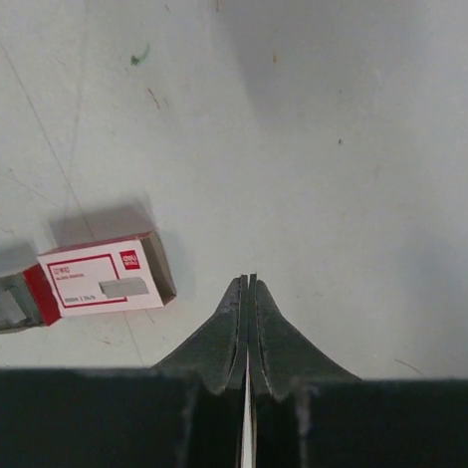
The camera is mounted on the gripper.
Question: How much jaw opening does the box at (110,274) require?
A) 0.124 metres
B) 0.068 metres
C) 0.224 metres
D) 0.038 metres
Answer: D

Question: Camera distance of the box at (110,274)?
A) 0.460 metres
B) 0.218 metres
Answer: B

